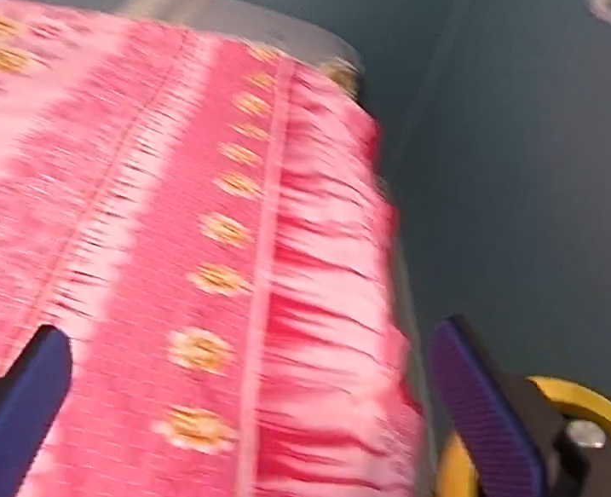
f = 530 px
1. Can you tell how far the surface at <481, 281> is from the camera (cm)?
107.3 cm
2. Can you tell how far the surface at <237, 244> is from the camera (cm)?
55.5 cm
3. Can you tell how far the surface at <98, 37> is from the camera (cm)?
86.2 cm
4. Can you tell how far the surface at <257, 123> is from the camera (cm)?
80.0 cm
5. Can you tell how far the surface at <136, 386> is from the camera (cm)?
37.5 cm
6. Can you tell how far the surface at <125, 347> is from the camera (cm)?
40.2 cm
